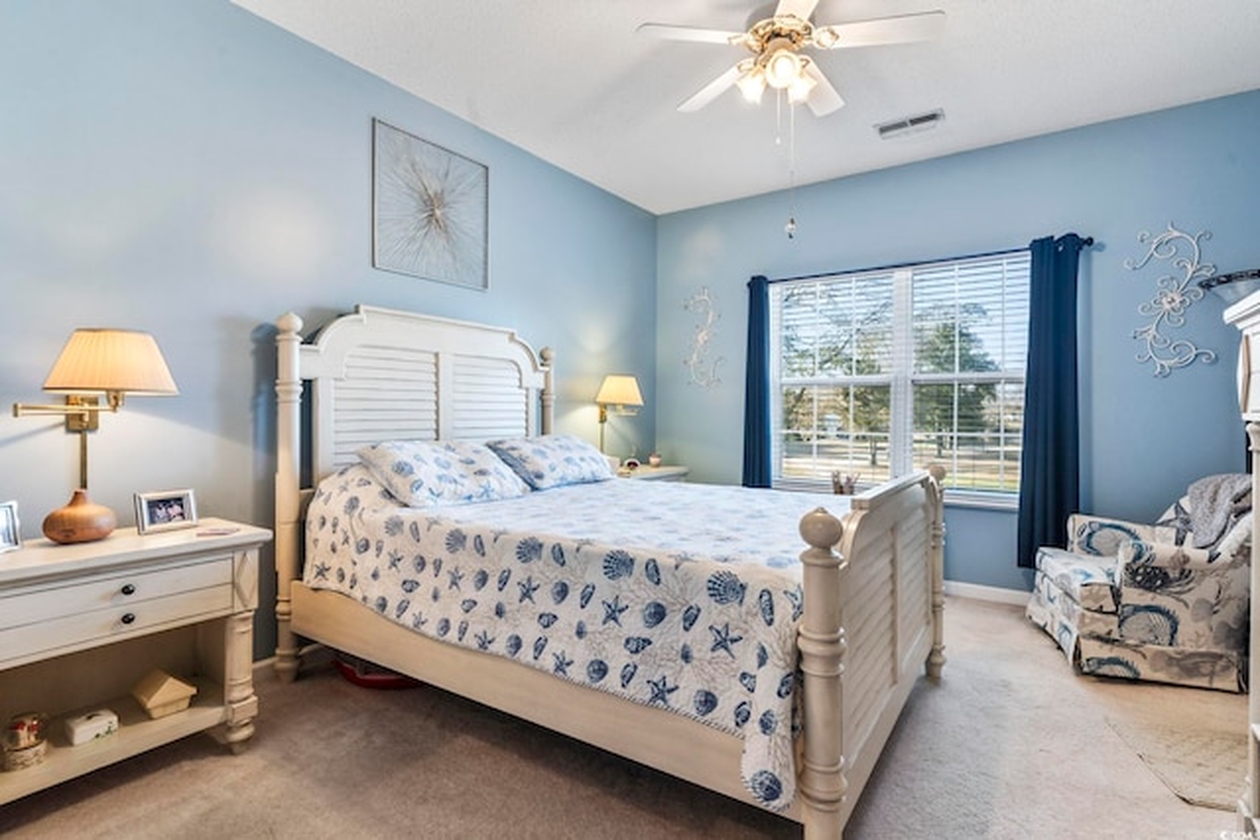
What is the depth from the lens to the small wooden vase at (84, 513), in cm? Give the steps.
Opposite edges: (42, 523), (117, 523)
Physical size across the line of sight ≈ 22.3 cm
Size in pixels = 117 - 42 = 75 px
Focal length ≈ 610 px
Depth = focal length · physical size / size in pixels = 610 · 22.3 / 75 = 181.4 cm
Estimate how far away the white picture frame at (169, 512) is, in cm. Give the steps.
Opposite edges: (135, 514), (196, 506)
Physical size across the line of sight ≈ 20.6 cm
Size in pixels = √((196 - 135)² + (514 - 506)²) = 62 px
Depth = focal length · physical size / size in pixels = 610 · 20.6 / 62 = 202.7 cm
